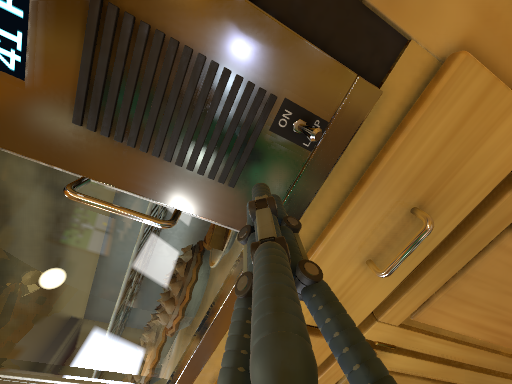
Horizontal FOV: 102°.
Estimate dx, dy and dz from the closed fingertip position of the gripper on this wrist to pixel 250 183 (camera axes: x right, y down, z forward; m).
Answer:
(-0.013, -0.021, 0.071)

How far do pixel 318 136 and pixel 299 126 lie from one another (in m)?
0.025

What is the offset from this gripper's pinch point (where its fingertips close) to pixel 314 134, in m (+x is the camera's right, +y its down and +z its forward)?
(0.050, -0.067, 0.025)

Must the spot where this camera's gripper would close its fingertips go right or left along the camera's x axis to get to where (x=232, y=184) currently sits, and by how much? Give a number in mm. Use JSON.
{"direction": "left", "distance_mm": 34}

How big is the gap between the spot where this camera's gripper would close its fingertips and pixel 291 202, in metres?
0.096

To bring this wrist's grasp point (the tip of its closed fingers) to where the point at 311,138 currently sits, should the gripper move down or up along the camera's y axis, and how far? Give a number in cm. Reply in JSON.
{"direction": "up", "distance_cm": 6.4}

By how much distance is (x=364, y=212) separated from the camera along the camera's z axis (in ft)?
0.884

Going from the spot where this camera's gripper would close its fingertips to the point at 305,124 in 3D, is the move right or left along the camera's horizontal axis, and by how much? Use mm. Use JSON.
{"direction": "right", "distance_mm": 46}

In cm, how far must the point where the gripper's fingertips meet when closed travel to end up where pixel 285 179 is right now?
8.3

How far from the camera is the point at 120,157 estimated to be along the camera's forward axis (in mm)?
220

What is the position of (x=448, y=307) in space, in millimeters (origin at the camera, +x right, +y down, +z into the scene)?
(353, 212, 380)

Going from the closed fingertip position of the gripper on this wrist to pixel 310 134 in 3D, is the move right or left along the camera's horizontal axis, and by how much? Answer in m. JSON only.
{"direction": "right", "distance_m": 0.047}

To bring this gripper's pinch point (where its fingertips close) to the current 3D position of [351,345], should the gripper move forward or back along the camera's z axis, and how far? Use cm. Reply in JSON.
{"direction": "back", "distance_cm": 9.0}

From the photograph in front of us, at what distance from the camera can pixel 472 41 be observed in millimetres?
217

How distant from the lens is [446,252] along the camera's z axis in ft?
1.047

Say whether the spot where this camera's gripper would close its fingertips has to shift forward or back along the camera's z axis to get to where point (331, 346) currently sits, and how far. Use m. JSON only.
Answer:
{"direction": "back", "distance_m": 0.085}

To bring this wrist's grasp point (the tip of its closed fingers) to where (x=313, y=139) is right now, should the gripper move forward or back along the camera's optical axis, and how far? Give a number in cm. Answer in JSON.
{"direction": "forward", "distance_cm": 2.9}

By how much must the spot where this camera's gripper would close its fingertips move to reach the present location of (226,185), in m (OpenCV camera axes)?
(-0.042, -0.019, 0.069)
